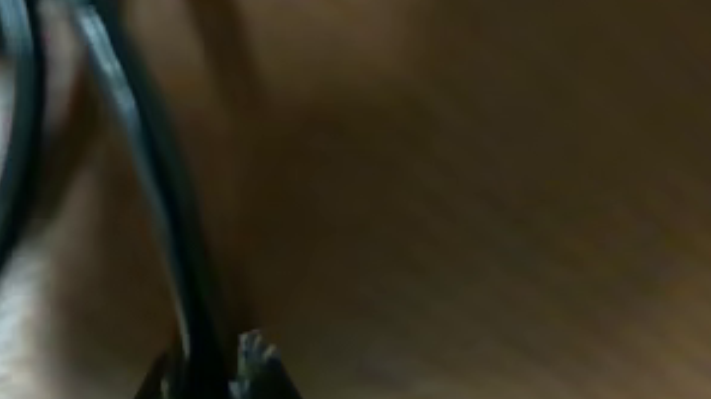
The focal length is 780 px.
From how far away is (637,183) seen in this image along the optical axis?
0.102 metres

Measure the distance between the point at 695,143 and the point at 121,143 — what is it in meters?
0.068

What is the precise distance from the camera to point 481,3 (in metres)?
0.089

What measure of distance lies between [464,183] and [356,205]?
1.3 cm

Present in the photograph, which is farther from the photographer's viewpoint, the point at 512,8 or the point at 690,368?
the point at 690,368

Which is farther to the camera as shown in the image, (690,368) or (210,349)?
(690,368)

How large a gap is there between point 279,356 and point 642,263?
47 mm

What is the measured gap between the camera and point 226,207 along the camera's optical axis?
8.9cm

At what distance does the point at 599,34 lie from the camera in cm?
9.4

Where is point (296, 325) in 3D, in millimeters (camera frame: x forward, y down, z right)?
(97, 15, -7)

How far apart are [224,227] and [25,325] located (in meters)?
0.026

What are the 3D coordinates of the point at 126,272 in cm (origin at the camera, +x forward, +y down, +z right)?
(8.8, 0.9, -2.7)

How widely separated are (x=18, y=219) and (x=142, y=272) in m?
0.016

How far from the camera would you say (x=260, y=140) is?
0.087 m

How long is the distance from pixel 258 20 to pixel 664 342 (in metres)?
0.069

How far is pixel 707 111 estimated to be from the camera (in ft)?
0.332

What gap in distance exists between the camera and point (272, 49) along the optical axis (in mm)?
84

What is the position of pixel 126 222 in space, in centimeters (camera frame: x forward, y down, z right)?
(8.6, 0.3, -2.6)

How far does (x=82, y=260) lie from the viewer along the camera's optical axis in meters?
0.086

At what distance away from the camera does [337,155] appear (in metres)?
0.090
